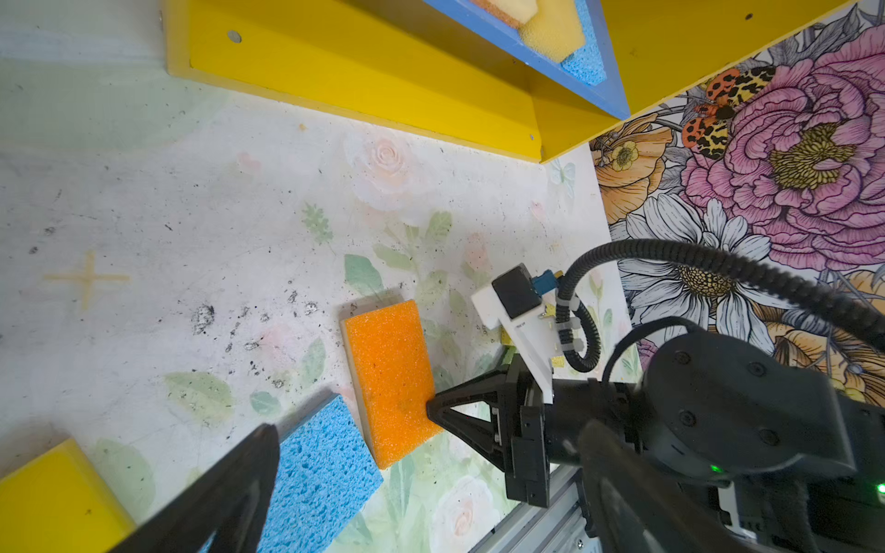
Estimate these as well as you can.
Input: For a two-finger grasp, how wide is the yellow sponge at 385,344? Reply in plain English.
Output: Maybe 2.8 in.
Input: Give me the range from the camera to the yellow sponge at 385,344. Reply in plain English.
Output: About 10.5 in.
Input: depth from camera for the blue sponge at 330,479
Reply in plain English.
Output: I'd estimate 8.8 in.
